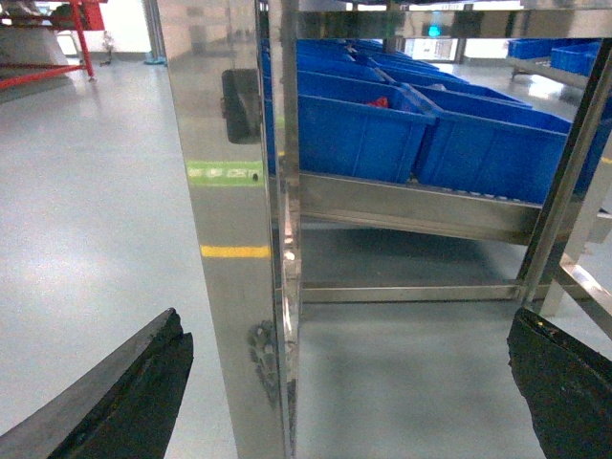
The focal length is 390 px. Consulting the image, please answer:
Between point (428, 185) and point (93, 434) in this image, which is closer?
point (93, 434)

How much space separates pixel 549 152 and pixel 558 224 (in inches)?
6.92

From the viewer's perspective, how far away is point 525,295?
92.5cm

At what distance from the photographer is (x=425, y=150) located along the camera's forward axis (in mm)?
865

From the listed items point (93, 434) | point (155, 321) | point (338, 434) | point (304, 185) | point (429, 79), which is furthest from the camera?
point (429, 79)

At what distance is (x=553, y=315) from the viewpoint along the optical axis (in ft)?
3.146

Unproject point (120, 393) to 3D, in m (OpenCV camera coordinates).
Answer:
(-0.035, 0.029, 0.070)

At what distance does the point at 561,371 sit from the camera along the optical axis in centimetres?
8.2

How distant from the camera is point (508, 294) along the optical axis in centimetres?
96.7

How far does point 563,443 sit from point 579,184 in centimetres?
85.6

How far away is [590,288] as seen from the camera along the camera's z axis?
0.727 m

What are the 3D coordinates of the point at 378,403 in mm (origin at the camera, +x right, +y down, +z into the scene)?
(126, 316, 729)

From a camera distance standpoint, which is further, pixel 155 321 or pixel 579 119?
pixel 579 119

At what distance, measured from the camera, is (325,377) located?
2.546 ft

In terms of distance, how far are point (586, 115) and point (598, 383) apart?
825 millimetres

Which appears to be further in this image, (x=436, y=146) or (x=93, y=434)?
(x=436, y=146)

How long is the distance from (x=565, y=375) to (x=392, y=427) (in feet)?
2.253

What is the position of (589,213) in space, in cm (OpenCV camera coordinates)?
(54.0, -4.7, 73.8)

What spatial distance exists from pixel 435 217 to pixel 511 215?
17.7 centimetres

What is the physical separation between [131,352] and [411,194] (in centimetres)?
82.5

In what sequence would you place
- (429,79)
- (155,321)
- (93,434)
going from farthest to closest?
(429,79) → (155,321) → (93,434)

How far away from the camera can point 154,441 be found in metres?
0.082

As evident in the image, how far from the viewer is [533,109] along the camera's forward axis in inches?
43.24
